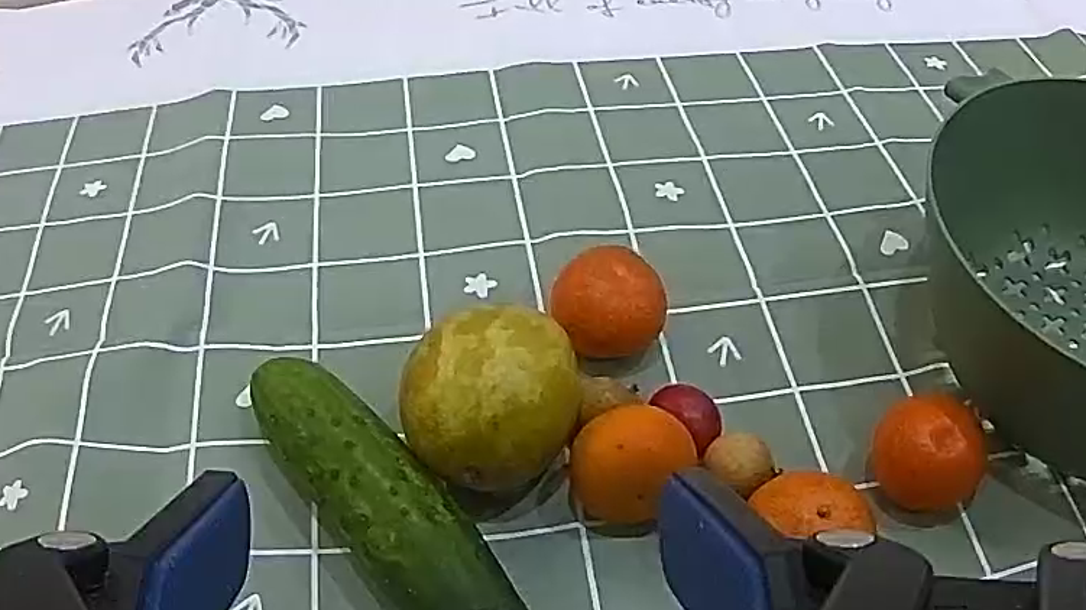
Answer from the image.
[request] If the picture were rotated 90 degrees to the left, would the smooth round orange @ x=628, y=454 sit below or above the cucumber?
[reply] above
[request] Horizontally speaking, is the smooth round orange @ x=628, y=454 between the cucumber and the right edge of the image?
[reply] yes
